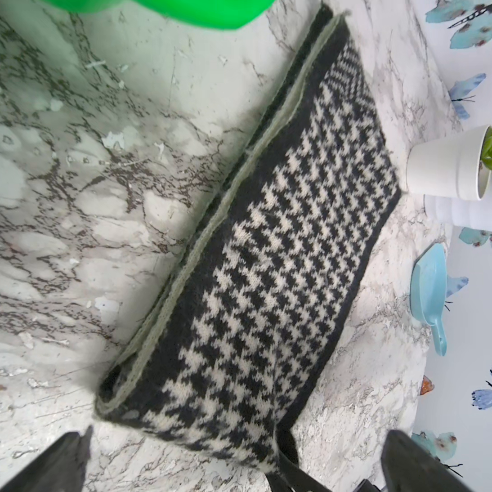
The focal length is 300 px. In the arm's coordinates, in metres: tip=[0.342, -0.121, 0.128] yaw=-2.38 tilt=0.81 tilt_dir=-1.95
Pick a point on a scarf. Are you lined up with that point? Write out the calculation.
Scarf: pixel (283, 259)
Spot straight below the gripper: (94, 341)
Offset right in the picture ≈ 0.149 m
Offset up in the picture ≈ 0.033 m
Picture right, in the arm's axes = (cos(yaw), sin(yaw)) = (cos(-2.38), sin(-2.38)) = (-0.724, -0.690)
Picture up, in the arm's axes = (-sin(yaw), cos(yaw)) = (0.690, -0.724)
Move = offset right × picture right + offset up × picture up = 0.149 × (-0.724, -0.690) + 0.033 × (0.690, -0.724) = (-0.085, -0.127) m
Goal = tip + move = (0.342, -0.121) + (-0.085, -0.127) = (0.257, -0.248) m
Length of the move = √((-0.085)² + (-0.127)²) = 0.153 m
Lined up (within 0.02 m)? 0.153 ≥ 0.02, so no
